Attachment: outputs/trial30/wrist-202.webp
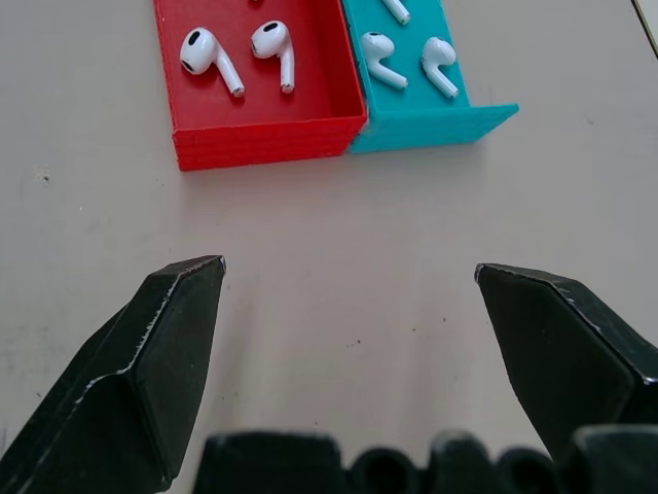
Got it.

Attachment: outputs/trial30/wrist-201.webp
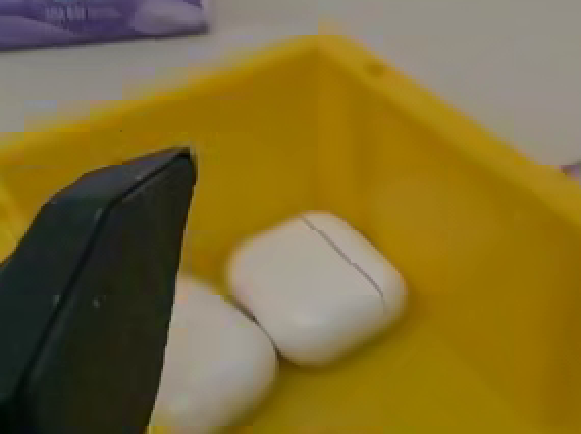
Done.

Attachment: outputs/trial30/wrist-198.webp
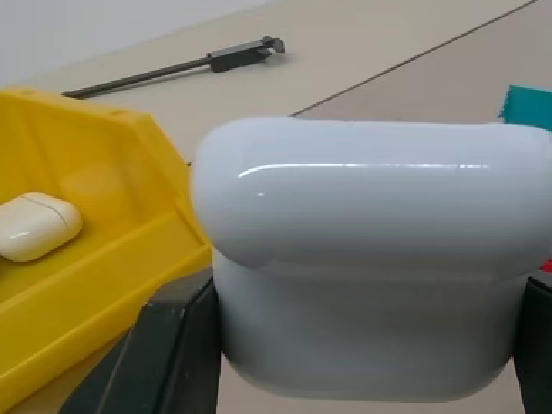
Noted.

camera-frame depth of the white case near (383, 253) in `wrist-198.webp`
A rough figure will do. Approx. 7 centimetres
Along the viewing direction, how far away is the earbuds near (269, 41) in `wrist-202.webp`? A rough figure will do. Approx. 17 centimetres
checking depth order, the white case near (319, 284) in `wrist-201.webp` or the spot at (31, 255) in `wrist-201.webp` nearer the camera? The spot at (31, 255) in `wrist-201.webp`
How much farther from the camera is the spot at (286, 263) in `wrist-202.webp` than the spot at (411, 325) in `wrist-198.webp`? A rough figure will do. 8 centimetres
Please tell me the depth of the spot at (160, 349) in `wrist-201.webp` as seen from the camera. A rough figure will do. Approx. 9 centimetres
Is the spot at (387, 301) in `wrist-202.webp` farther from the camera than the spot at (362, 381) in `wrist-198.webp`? Yes
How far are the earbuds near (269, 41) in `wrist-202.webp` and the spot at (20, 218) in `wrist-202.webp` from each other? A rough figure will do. Approx. 12 centimetres
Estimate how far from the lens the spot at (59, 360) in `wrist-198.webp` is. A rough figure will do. Approx. 20 centimetres
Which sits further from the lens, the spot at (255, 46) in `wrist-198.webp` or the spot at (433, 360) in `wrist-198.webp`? The spot at (255, 46) in `wrist-198.webp`
